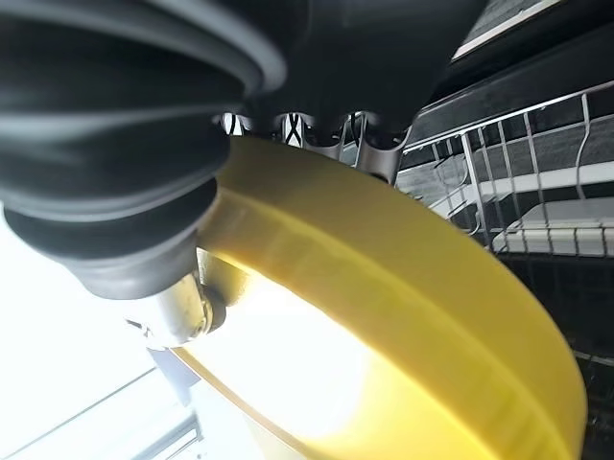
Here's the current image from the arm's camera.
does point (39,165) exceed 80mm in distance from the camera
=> No
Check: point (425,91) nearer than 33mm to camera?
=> No
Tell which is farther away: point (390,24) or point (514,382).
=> Point (514,382) is further.
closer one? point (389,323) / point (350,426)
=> Point (389,323) is nearer.
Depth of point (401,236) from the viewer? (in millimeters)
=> Approximately 91mm.
